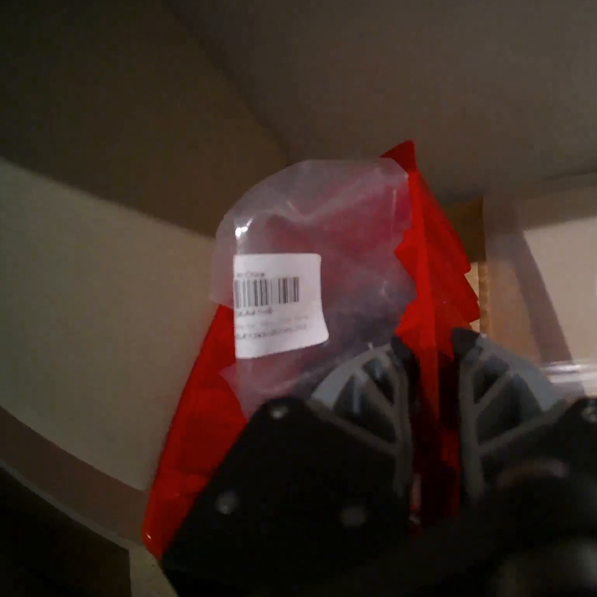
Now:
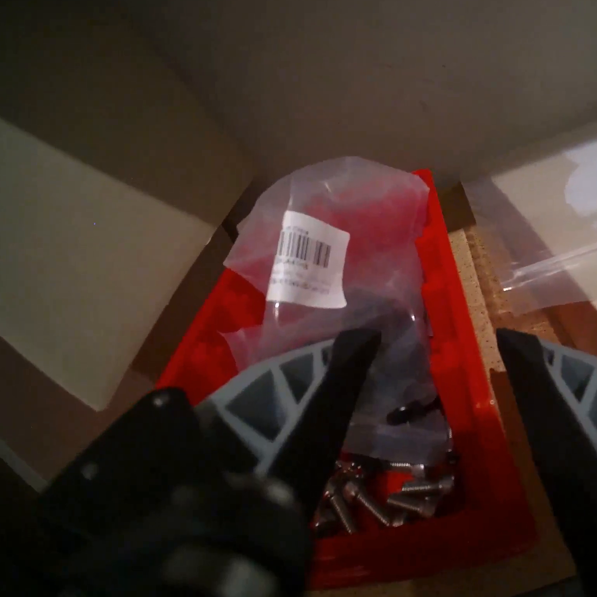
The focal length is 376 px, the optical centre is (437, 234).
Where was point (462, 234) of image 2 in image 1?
[474, 269]
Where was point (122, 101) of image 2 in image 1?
[144, 109]
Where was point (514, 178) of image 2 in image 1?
[547, 240]
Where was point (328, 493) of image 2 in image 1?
hidden
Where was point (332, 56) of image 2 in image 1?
[374, 51]
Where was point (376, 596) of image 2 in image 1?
out of view
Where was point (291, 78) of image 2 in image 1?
[327, 68]
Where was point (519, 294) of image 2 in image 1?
hidden
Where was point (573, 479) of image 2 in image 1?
on the gripper
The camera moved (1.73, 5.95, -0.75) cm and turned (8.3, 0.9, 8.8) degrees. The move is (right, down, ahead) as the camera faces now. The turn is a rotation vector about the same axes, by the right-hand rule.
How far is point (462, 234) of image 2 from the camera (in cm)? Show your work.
Same point in image 1: (474, 269)
Lens distortion: small
Corrected for the turn = (474, 269) rotated by (-8.3, -0.9, -8.8) degrees = (478, 319)
Parallax in y = 319 − 234 = 85 px
Pixels from centre = 319 − 234 = 85 px
Depth = (focal length × move down − pixels from centre × move ahead) ÷ parallax = (376 × 5.95 − 85 × (-0.75)) ÷ 85 = (2237.2 − (-63.75)) ÷ 85 = 2300.95 ÷ 85 = 27.1 cm
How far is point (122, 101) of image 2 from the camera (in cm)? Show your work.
Same point in image 1: (144, 109)
Lens distortion: too large to triangulate
Depth ≈ 18.4 cm
